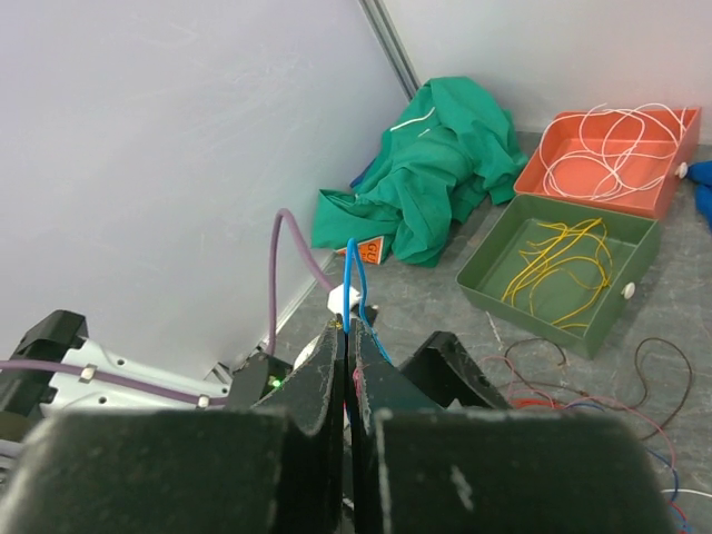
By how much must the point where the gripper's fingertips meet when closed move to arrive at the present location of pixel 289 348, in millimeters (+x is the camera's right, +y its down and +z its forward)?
(-117, 129, 660)

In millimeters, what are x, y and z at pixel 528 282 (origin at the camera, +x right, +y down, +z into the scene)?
(257, 21, 637)

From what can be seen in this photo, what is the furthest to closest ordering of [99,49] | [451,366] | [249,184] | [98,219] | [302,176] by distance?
[302,176] > [249,184] > [98,219] > [99,49] > [451,366]

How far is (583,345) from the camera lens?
1.660ft

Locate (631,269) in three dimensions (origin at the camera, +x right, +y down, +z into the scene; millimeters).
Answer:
(338, 2, 524)

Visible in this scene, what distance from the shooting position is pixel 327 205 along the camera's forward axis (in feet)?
2.79

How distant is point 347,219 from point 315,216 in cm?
10.9

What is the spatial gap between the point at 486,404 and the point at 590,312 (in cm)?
34.9

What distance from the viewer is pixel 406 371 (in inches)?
11.73

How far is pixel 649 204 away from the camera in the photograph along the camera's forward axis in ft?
2.00

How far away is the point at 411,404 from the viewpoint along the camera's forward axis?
0.256 feet

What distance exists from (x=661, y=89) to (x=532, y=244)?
11.28 inches

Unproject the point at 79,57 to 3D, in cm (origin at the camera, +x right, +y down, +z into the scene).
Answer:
(-38.1, -29.3, 59.8)

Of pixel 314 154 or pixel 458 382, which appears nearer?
pixel 458 382

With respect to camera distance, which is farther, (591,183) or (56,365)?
(591,183)

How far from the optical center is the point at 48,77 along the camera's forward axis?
0.58 meters

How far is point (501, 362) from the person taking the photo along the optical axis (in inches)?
23.21

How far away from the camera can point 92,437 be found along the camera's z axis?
32mm

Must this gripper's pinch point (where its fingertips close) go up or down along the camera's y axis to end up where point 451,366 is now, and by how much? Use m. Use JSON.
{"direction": "down", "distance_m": 0.048}

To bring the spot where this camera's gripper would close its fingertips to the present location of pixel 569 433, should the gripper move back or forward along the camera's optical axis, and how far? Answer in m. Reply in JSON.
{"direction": "back", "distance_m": 0.117}

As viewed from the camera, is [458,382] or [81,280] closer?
[458,382]

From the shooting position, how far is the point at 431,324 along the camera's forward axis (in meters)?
0.68

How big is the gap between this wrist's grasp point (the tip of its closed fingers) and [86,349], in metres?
0.32

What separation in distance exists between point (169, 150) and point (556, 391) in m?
0.67

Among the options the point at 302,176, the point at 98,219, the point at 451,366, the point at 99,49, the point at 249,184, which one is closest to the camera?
the point at 451,366

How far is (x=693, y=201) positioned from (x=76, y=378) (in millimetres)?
748

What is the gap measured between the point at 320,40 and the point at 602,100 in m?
0.51
